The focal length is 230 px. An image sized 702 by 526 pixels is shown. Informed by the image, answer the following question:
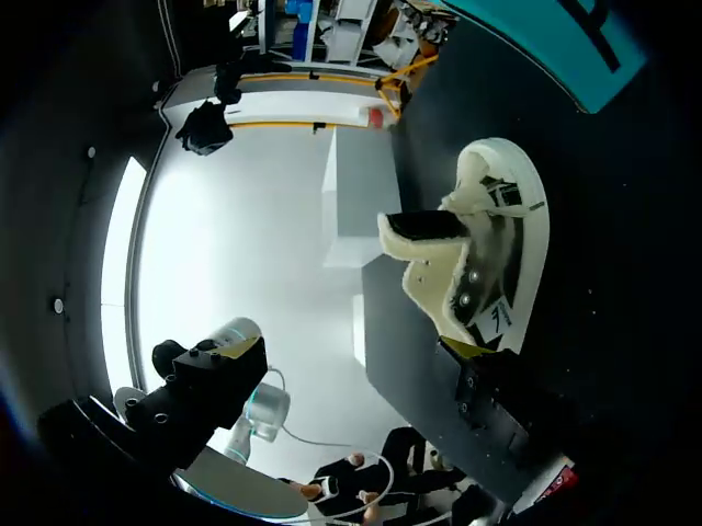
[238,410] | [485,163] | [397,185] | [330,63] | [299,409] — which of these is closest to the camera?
[238,410]

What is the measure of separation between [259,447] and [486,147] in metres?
2.056

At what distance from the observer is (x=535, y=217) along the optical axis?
14.2 cm

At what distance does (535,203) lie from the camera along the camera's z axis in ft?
0.453

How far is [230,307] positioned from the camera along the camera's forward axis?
1.428 metres

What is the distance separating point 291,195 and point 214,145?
704 millimetres

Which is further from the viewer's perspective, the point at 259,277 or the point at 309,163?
the point at 309,163

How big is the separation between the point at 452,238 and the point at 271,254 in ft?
5.042

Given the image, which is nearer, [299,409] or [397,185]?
[397,185]

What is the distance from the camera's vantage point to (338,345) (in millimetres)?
1514

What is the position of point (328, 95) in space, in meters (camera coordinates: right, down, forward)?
(-0.227, -1.547, 1.767)

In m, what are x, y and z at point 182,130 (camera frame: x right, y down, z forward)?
(-1.191, -0.910, 1.101)

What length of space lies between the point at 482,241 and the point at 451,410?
274 mm

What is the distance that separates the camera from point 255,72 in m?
1.409

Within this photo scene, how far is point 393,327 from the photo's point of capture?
1.743 feet

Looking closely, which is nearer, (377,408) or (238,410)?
(238,410)

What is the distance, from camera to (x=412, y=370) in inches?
16.43

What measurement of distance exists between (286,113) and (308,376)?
7.732 feet

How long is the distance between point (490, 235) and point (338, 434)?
1.813 metres

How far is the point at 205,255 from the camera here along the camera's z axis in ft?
4.794

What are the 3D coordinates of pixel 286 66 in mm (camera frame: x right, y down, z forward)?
(-582, -1719, 1445)

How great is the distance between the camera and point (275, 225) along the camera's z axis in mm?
1597

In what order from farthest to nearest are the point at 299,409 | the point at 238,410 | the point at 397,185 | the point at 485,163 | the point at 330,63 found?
the point at 330,63
the point at 299,409
the point at 397,185
the point at 485,163
the point at 238,410
